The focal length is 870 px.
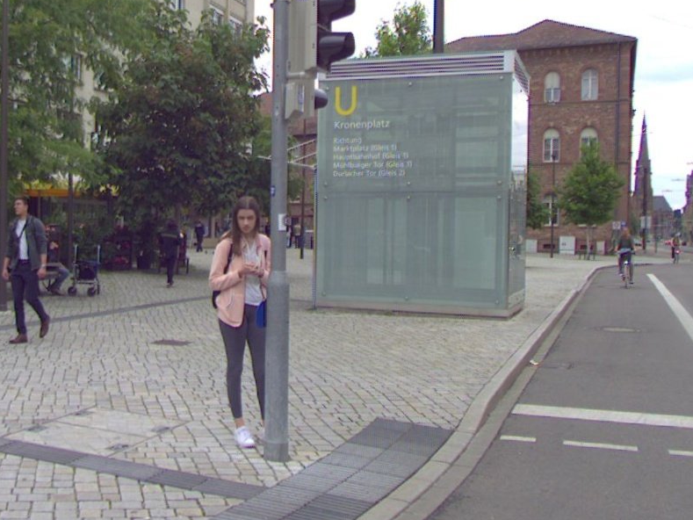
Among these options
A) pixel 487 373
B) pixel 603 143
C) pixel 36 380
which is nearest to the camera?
pixel 36 380

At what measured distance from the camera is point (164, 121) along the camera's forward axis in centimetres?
2362

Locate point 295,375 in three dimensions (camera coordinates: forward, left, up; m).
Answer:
(8.71, 0.52, -1.10)

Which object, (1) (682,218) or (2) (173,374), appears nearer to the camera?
(2) (173,374)

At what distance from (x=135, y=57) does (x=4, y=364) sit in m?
14.6

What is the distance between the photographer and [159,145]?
23.2 m

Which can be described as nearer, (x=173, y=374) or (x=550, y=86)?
(x=173, y=374)

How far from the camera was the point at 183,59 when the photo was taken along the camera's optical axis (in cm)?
2224

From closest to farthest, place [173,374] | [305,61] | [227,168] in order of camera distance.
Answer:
[305,61] < [173,374] < [227,168]

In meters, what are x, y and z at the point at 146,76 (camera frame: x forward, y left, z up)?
(22.20, 5.21, 4.61)

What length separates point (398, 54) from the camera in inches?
621

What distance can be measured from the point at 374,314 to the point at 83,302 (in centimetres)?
522

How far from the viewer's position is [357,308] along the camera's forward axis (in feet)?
52.7

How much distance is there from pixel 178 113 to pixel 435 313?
11.9 m

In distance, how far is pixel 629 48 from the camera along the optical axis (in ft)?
243

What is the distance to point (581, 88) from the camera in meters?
75.6

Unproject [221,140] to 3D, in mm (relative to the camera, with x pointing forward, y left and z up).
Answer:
(24880, 3600, 3292)

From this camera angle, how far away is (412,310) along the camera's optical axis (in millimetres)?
15866

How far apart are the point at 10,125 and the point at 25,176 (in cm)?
251

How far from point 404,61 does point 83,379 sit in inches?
376

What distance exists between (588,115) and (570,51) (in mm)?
5246

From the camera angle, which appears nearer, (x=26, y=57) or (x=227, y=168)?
(x=26, y=57)

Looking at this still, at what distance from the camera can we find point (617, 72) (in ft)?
245
